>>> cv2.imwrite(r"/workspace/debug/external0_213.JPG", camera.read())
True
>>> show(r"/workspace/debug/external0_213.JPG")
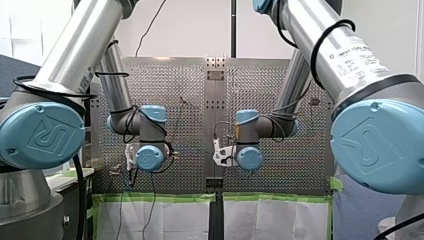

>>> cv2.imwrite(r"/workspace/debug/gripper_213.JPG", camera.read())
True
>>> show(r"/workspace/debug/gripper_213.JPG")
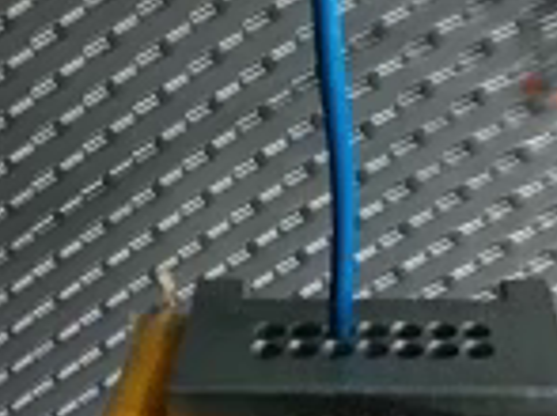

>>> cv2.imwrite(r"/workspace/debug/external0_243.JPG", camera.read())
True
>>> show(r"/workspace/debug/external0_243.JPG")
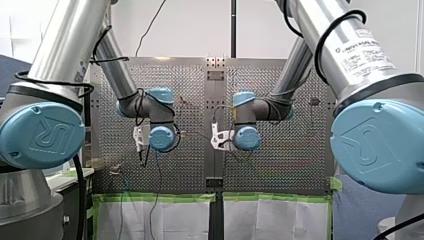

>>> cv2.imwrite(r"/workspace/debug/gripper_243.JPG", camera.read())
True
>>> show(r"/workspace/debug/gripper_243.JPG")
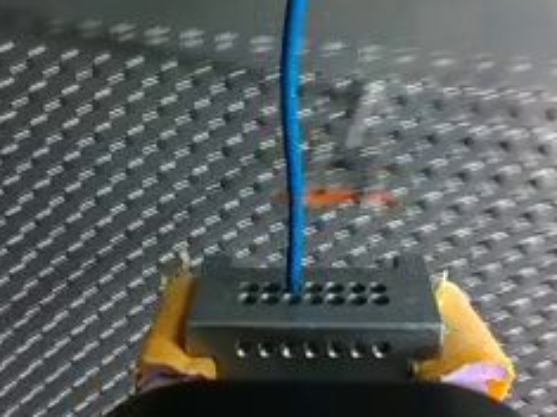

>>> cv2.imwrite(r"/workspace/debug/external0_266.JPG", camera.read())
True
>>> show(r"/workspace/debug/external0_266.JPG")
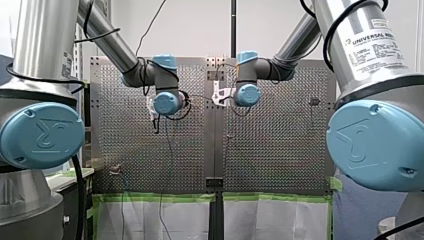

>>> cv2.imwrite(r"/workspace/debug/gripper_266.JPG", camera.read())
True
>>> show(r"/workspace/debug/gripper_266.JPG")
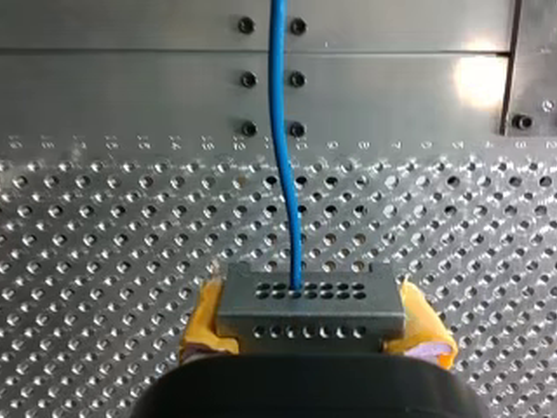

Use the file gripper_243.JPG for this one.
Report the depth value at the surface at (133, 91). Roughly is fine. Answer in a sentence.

The surface at (133, 91) has a depth from the camera of 42 centimetres.

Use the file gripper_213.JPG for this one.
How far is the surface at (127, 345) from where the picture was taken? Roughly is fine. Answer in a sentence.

The distance from the camera to the surface at (127, 345) is 49 centimetres.

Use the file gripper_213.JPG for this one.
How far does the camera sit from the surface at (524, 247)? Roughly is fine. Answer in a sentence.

From the lens, the surface at (524, 247) is about 44 centimetres away.

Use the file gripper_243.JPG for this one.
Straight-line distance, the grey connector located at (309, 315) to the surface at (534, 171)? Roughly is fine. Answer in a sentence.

The distance of the grey connector located at (309, 315) from the surface at (534, 171) is about 31 centimetres.

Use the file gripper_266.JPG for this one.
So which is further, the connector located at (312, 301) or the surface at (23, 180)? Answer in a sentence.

Comparing the connector located at (312, 301) with the surface at (23, 180), the object at greater depth is the surface at (23, 180).

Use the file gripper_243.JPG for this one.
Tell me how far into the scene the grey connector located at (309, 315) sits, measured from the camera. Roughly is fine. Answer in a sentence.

The camera's distance to the grey connector located at (309, 315) comes out to 11 centimetres.

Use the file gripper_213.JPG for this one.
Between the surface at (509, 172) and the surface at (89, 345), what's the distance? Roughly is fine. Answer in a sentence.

The straight-line distance between the surface at (509, 172) and the surface at (89, 345) is 19 centimetres.

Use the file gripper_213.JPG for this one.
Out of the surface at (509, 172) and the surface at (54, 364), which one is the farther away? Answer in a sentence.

Of the surface at (509, 172) and the surface at (54, 364), the one sitting further away is the surface at (54, 364).

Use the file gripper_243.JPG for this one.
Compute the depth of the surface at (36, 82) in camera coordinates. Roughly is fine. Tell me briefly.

The depth of the surface at (36, 82) is 43 centimetres.

